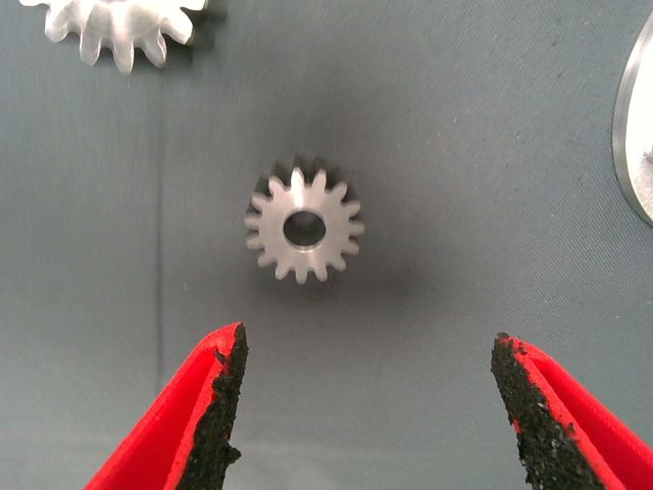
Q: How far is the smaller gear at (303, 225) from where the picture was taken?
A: Around 5.8 inches.
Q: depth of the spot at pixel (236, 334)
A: The depth is 3.5 inches.
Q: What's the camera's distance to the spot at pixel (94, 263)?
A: 6.7 inches.
